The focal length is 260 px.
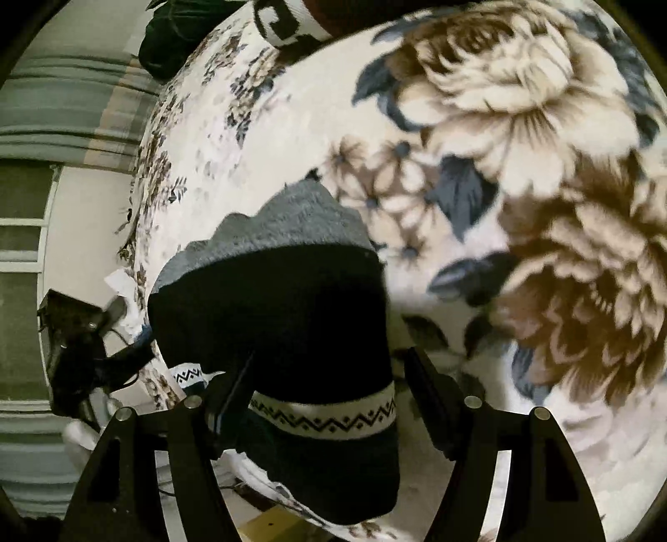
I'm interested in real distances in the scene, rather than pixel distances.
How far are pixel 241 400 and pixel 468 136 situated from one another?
0.183 meters

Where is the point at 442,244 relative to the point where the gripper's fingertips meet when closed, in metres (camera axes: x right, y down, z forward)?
(0.064, -0.058, 0.011)

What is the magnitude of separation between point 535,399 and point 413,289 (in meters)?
0.104

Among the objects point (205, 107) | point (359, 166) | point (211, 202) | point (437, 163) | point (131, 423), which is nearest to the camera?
point (131, 423)

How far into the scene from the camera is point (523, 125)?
0.099 metres

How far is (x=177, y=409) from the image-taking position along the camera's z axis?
0.070m

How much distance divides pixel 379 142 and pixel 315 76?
0.126m

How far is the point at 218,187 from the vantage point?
31.2cm

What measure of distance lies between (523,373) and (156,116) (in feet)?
4.356

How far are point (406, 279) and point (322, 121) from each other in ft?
0.504

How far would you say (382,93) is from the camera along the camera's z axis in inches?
6.20

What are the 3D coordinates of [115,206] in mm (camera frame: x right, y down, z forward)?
(-1159, -411, 994)

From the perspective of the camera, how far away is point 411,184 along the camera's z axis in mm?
151

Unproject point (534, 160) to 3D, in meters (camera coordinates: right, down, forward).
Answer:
(0.115, -0.068, 0.100)

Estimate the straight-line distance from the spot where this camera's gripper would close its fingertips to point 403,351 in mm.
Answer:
54

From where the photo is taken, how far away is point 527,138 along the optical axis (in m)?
0.100

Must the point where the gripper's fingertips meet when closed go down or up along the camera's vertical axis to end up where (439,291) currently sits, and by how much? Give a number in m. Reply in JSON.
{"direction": "up", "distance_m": 0.031}

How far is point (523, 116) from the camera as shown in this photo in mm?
98

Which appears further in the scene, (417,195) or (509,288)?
(417,195)

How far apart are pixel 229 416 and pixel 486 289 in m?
0.137

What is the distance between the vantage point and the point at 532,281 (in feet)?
0.351

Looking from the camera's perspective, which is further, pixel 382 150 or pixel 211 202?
pixel 211 202

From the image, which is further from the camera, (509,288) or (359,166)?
(359,166)

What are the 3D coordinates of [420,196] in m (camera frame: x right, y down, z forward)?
(0.056, -0.053, 0.148)

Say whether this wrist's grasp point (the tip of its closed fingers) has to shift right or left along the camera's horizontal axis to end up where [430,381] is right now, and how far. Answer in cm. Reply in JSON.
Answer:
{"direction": "right", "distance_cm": 3.7}

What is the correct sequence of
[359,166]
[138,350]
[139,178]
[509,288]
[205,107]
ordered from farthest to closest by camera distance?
[139,178] → [205,107] → [138,350] → [359,166] → [509,288]

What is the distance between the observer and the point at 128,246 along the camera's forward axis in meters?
0.710
